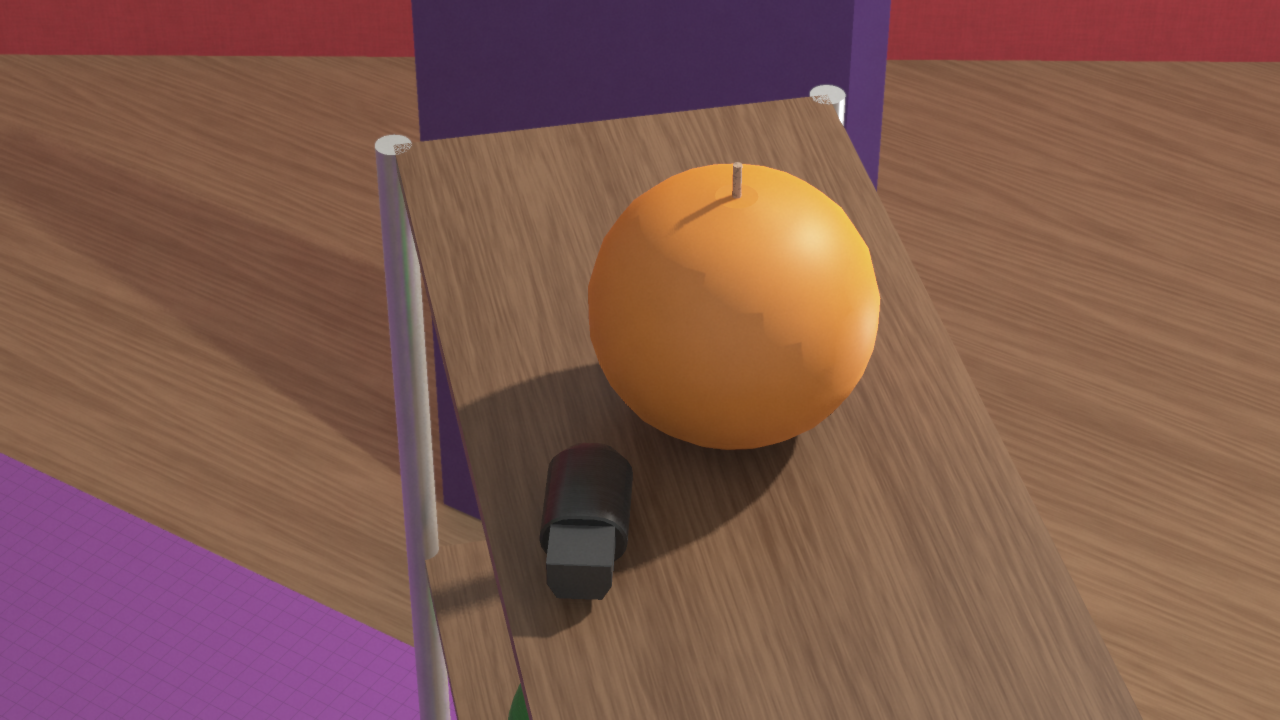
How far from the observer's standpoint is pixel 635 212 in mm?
677

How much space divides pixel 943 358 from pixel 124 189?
2.822m

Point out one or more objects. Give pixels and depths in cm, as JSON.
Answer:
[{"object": "plug", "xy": [585, 519], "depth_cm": 65.3}]

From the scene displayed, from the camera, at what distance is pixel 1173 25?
11.992 ft

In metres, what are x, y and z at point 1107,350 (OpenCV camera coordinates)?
(0.597, -0.012, 3.149)

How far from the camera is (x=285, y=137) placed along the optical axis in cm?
353.0

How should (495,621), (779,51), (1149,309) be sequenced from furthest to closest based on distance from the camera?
(1149,309) → (779,51) → (495,621)

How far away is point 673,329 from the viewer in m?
0.656

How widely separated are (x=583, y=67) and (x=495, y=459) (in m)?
1.738

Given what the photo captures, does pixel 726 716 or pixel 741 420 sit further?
pixel 741 420

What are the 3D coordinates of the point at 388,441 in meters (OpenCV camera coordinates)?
(-0.307, 0.099, 3.007)

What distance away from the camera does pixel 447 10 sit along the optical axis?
8.092ft

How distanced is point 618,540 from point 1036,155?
2.916 metres

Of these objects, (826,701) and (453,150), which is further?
(453,150)

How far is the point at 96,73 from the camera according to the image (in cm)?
366.4

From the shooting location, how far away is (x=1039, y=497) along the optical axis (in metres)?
2.929

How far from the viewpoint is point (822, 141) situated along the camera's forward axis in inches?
32.47

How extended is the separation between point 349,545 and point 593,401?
2.178 meters
